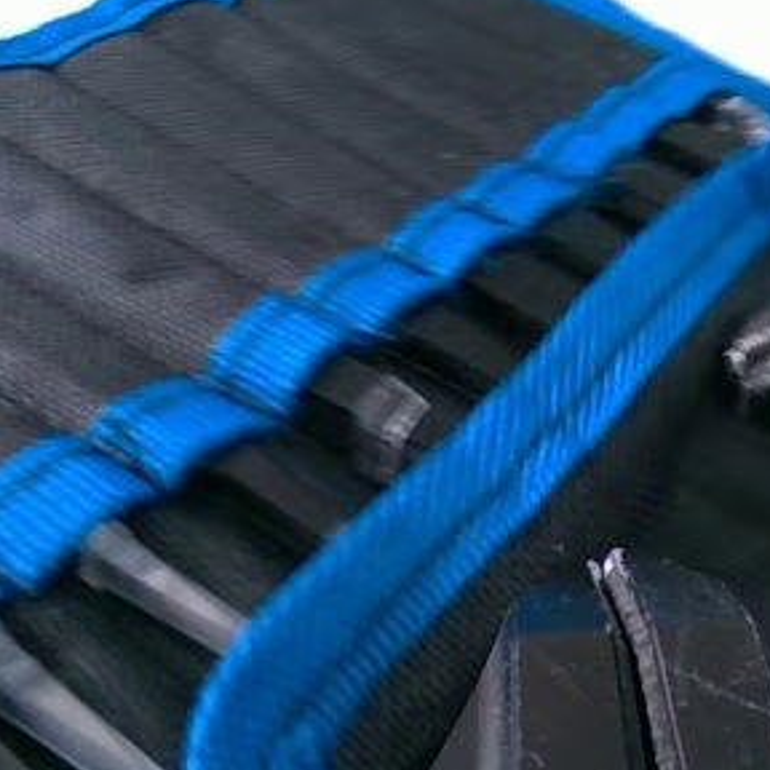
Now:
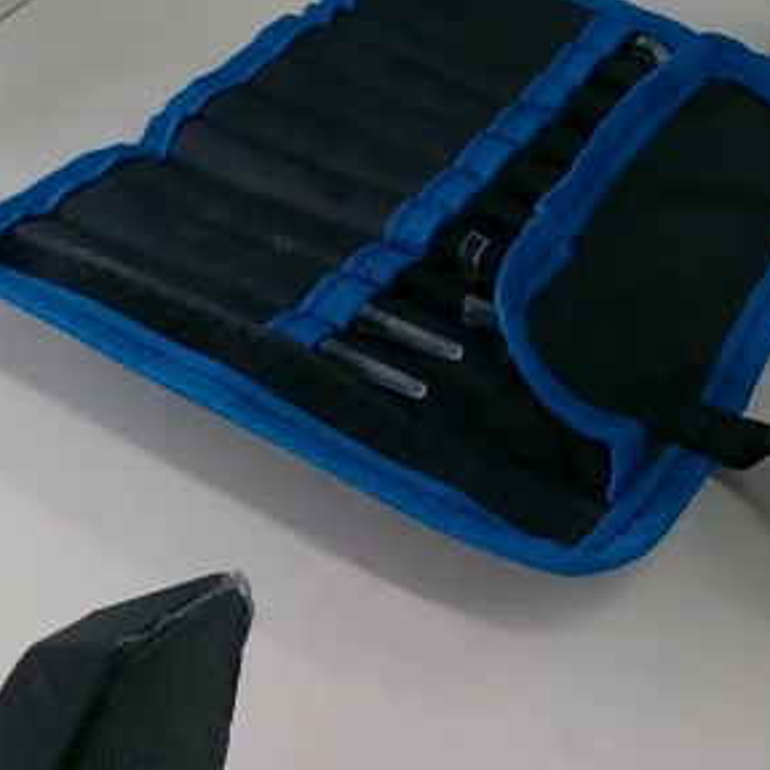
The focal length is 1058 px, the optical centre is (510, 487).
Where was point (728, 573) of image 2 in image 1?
out of view
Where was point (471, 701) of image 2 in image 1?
out of view
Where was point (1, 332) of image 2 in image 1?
out of view
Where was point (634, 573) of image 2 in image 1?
out of view
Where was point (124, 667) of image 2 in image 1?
on the gripper
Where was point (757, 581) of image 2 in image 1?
out of view
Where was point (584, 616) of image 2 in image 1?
out of view
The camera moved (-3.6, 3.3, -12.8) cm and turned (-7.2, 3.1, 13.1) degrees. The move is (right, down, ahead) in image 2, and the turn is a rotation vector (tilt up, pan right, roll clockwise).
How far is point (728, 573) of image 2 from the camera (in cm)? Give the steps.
Same point in image 1: out of view, so can't triangulate
Depth by eye ~ 21.3 cm
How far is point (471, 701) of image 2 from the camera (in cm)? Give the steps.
Same point in image 1: out of view, so can't triangulate
Depth by eye ~ 19.1 cm
